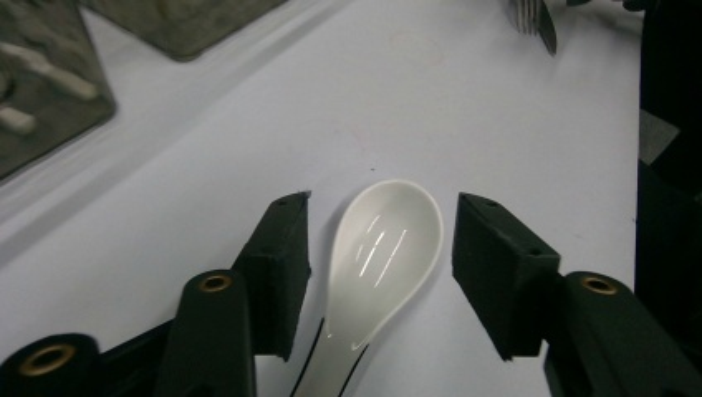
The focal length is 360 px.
- For this image, determine the depth of the white ceramic spoon at pixel (383, 257).
- Looks like 160 millimeters.
- Which object, the point at (68, 108) or the point at (287, 121), has more distance to the camera?
- It's the point at (287, 121).
- I'd like the distance from the camera to the point at (199, 40).
- Roughly 203 millimeters.
- what is distance of the point at (338, 255) to the camera
- It's about 154 millimeters away.
- Range to the point at (43, 153)?
- I'd estimate 154 millimeters.
- How far is the point at (295, 134) from me, looking through this camera?
- Roughly 192 millimeters.
- What's the distance to the point at (105, 101) from the camera position?
- Around 167 millimeters.
